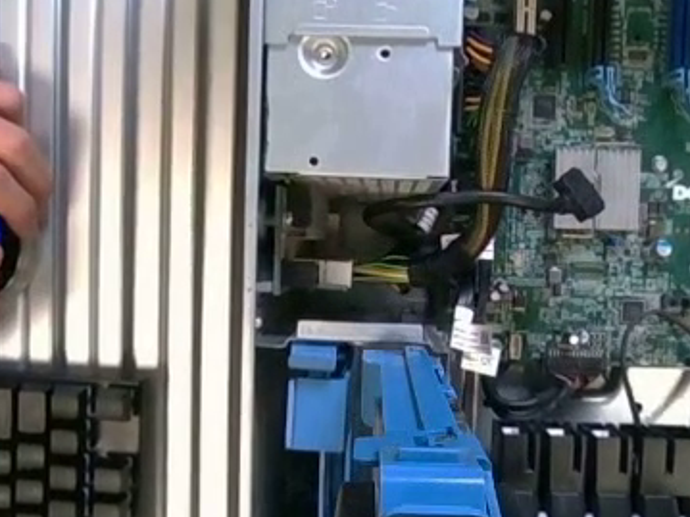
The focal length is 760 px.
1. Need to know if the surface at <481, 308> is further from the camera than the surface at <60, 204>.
No.
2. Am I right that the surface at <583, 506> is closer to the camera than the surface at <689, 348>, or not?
Yes.
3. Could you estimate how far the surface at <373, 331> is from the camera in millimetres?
268 mm.
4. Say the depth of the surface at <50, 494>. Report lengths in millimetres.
406 mm.
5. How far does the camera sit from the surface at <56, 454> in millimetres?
407 mm.
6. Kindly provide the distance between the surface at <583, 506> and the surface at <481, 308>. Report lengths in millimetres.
100 mm.
